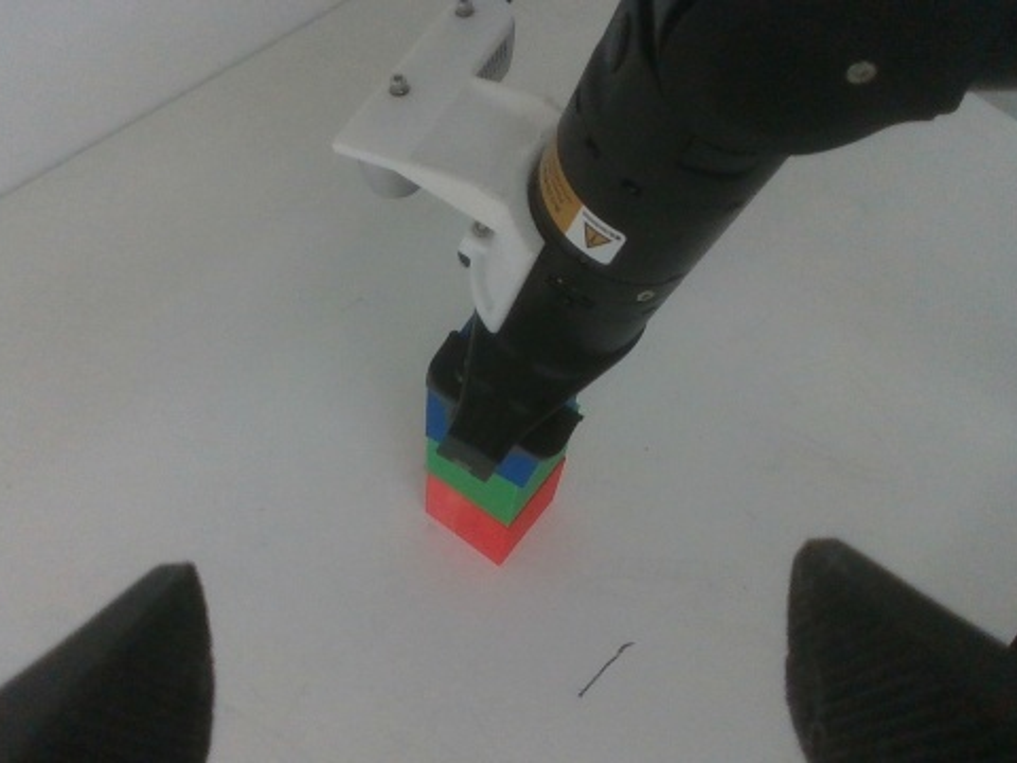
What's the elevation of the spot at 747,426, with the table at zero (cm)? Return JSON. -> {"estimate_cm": 0.0}
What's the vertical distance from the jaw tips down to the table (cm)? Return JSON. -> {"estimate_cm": 36.9}
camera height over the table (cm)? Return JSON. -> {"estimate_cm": 48.5}
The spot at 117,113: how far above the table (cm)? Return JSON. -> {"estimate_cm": 3.8}
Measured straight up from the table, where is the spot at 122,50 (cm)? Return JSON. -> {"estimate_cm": 8.0}
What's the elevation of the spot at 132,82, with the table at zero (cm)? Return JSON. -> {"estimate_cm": 5.5}
